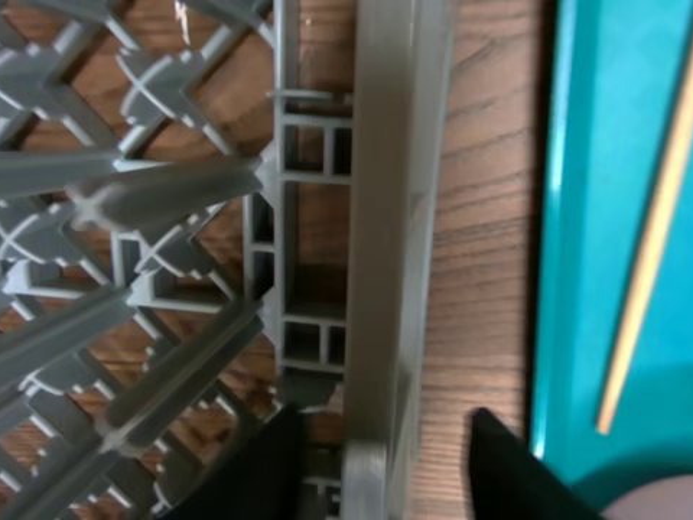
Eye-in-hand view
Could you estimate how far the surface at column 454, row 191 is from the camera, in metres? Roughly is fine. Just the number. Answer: 0.17
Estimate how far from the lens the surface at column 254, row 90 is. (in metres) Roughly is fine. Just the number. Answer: 0.17
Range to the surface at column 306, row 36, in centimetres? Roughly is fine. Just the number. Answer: 16
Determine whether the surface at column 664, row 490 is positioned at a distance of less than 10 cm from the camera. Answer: no
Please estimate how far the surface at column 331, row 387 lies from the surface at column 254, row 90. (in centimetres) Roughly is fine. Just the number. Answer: 11
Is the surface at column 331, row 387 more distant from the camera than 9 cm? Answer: yes
